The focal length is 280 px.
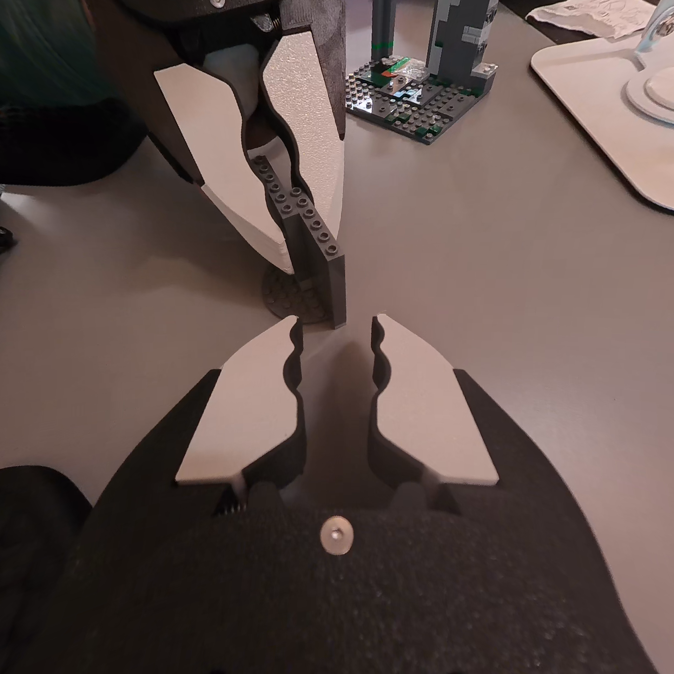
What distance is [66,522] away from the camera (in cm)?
12.9

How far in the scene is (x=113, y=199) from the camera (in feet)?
0.81

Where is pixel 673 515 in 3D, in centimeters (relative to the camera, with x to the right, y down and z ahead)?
(14.3, 7.6, 12.0)

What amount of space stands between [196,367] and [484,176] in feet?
0.81

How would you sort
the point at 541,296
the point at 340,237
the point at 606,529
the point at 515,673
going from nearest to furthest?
the point at 515,673 → the point at 606,529 → the point at 541,296 → the point at 340,237

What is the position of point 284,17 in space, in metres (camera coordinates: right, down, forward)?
(-0.021, -0.130, 0.115)

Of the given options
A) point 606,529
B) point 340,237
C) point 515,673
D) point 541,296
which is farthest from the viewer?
point 340,237

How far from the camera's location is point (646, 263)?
0.563ft

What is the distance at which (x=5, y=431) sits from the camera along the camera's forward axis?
0.539ft

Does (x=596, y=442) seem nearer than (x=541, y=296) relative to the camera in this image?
Yes

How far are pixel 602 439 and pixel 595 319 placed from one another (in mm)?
67

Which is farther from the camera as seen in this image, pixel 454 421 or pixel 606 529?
pixel 606 529

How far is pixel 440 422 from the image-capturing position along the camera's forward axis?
0.247ft

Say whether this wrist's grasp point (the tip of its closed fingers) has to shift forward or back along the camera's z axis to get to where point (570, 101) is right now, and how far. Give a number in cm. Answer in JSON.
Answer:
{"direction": "forward", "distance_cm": 9.3}

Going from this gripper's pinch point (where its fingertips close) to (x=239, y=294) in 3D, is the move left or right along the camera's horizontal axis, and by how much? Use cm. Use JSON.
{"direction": "left", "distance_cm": 6.6}

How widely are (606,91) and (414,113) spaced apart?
158 mm

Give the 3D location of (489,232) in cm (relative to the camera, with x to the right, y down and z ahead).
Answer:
(10.4, -7.1, 19.3)

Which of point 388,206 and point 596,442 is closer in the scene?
point 596,442

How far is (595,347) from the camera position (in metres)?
0.15

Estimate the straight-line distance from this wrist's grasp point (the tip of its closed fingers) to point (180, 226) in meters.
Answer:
0.17

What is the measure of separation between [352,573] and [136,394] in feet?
0.56

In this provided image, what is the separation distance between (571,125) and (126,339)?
1.229 ft

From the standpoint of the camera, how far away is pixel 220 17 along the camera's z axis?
10.9 cm

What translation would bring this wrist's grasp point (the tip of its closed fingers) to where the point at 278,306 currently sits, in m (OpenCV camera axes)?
(-0.037, -0.011, 0.038)

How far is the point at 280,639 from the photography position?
0.04m

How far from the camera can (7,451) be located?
15.9cm

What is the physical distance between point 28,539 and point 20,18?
0.930ft
